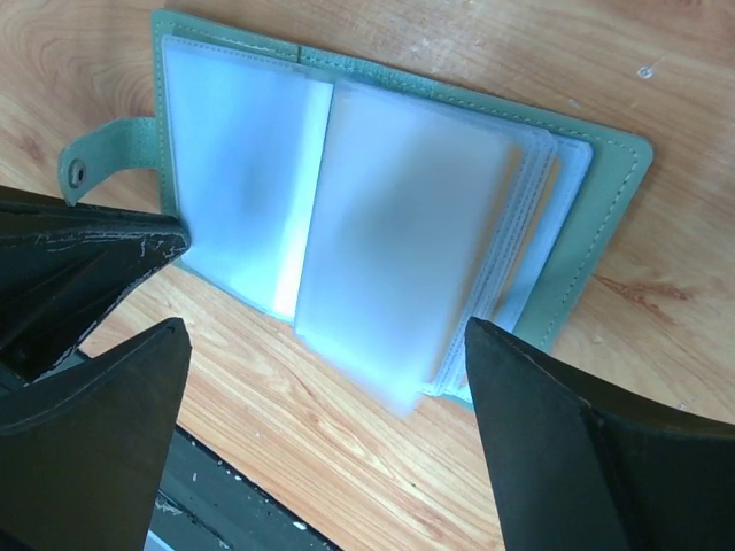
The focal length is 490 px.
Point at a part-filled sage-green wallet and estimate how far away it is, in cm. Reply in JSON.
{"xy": [396, 203], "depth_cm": 14.7}
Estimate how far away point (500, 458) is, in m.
0.117
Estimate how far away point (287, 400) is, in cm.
22.9
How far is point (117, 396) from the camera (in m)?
0.099
